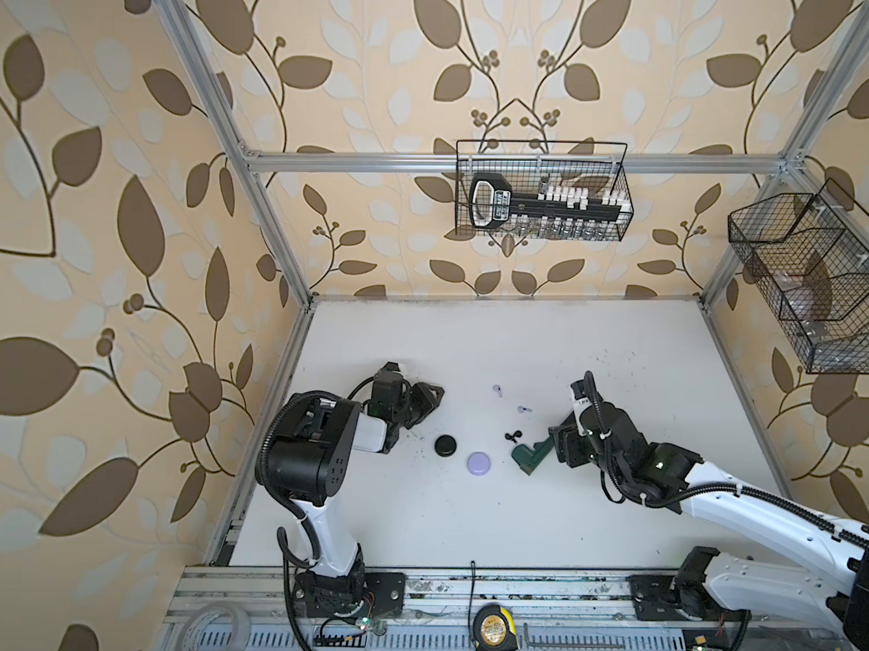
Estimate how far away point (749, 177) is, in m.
0.97
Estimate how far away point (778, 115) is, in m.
0.87
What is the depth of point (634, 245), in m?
1.13
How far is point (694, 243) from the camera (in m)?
1.11
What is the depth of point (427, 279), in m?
1.21
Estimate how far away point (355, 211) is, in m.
1.04
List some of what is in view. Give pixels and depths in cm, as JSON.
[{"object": "yellow black tape measure", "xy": [495, 631], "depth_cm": 69.0}]
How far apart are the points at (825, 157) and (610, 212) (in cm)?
46.5
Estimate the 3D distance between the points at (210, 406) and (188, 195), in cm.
40.8
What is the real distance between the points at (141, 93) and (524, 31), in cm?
65.6
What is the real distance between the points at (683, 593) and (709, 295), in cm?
84.0
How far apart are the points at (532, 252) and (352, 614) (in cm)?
89.3
